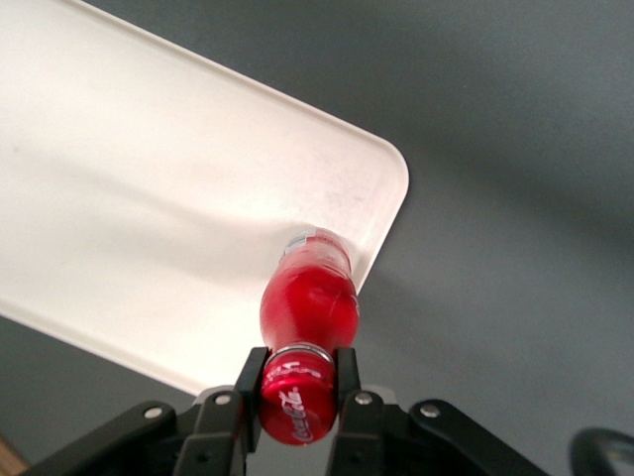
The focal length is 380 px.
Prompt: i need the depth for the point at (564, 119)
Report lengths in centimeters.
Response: Roughly 29.8 centimetres from the viewpoint.

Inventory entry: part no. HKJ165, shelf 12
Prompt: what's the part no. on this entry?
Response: The part number is HKJ165.

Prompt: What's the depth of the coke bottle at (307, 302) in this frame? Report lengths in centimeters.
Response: Approximately 16.4 centimetres.

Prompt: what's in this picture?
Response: A black gripper holds a red Coca-Cola bottle by its lid end, over the corner of a white tray on a grey surface.

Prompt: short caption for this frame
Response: Gripper holding red bottle over white tray

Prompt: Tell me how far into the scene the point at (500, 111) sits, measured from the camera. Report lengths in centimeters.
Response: The camera is 29.6 centimetres from the point at (500, 111).

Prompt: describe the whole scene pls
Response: Looking down past a black two-sided gripper, a red bottle with a Coca-Cola logo on its cap is held between the jaws. The bottle's far end is over the corner of a pale, round-cornered tray. The surface around it is plain dark grey, with a bit of something brown at the bottom left.

